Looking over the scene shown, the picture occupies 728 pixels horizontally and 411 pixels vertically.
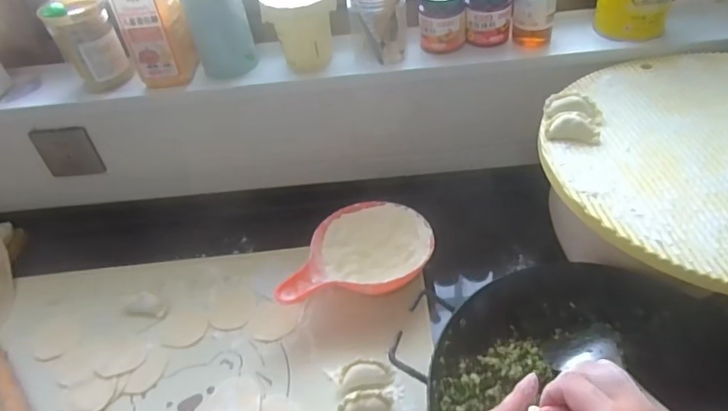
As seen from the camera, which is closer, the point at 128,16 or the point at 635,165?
the point at 635,165

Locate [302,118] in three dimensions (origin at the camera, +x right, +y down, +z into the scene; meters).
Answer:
(-0.109, -0.157, 0.902)

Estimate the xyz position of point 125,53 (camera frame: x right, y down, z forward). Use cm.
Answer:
(-36.6, -23.5, 78.3)

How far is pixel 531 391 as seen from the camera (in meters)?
0.36

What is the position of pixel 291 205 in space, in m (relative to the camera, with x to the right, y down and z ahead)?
(-0.122, -0.002, 0.866)

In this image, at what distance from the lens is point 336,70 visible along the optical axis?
0.77 m

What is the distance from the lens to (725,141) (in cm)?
55.8

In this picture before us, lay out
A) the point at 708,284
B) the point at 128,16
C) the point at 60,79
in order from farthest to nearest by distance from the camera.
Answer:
the point at 60,79 → the point at 128,16 → the point at 708,284

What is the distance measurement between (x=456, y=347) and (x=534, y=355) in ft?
0.30

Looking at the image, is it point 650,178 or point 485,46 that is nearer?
point 650,178

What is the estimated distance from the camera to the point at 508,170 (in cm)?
77.4

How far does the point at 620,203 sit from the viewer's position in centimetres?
51.7

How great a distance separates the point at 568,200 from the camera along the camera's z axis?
53.4 cm

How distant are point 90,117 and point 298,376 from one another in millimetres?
517

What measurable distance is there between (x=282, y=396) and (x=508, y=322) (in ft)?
0.94

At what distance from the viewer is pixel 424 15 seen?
722mm

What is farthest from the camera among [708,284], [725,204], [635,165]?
[635,165]

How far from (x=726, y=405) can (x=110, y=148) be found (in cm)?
89.1

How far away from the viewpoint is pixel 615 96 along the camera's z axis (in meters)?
0.64

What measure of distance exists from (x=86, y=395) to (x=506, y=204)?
62.4 cm

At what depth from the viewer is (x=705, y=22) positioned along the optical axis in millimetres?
773

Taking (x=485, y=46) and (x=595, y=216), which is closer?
(x=595, y=216)

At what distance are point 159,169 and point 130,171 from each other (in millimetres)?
46
